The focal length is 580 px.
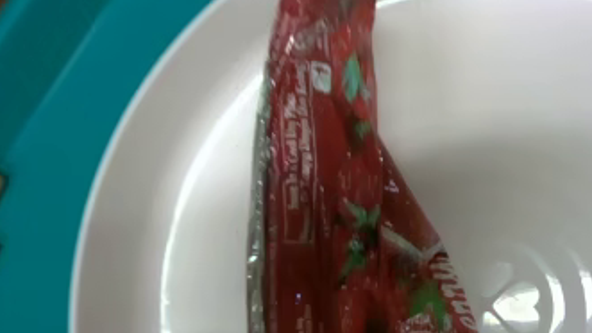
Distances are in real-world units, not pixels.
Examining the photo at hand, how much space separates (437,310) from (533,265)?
0.029 m

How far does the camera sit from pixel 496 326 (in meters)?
0.128

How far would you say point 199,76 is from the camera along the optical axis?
14.2cm

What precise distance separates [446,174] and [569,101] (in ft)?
0.108

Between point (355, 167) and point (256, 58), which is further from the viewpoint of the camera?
point (256, 58)

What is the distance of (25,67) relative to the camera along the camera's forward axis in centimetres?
16.9

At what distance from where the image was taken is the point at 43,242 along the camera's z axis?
0.162m

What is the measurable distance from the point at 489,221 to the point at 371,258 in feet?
0.107

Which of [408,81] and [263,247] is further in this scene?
[408,81]

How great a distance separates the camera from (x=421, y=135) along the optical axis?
5.49 inches

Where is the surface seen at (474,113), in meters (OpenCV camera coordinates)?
(0.043, -0.012, 0.138)

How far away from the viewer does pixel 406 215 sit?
0.124 metres

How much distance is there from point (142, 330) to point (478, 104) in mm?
96

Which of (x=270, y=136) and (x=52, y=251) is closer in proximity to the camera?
(x=270, y=136)

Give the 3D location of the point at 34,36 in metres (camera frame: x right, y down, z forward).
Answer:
(-0.073, -0.036, 0.168)

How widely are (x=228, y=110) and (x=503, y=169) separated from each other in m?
0.067

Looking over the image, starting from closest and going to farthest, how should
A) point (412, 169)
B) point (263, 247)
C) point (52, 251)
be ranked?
point (263, 247) → point (412, 169) → point (52, 251)

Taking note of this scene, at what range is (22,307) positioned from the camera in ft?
0.521

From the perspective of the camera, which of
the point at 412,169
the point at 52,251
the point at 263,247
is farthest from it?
the point at 52,251

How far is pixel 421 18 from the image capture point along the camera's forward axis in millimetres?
143

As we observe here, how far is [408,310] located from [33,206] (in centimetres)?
10.9

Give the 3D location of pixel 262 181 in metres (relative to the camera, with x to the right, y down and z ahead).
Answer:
(-0.007, 0.003, 0.119)

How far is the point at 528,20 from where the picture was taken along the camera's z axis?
0.138m
